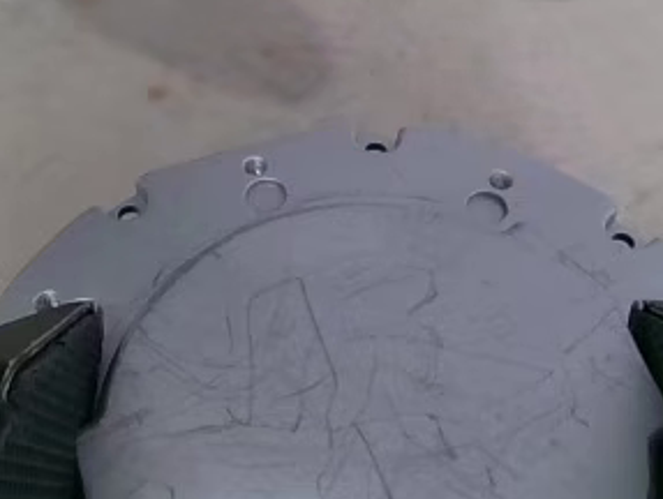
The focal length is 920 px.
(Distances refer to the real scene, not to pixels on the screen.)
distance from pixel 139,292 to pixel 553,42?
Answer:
4.3in
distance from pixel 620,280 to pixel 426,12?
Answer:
3.5in
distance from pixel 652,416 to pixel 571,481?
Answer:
0.5in
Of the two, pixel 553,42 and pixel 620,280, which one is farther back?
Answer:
pixel 553,42
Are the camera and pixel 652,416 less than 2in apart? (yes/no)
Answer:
no
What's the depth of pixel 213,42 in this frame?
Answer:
6.8in
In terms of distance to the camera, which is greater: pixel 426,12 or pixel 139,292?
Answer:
pixel 426,12
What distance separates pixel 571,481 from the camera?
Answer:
3.5in
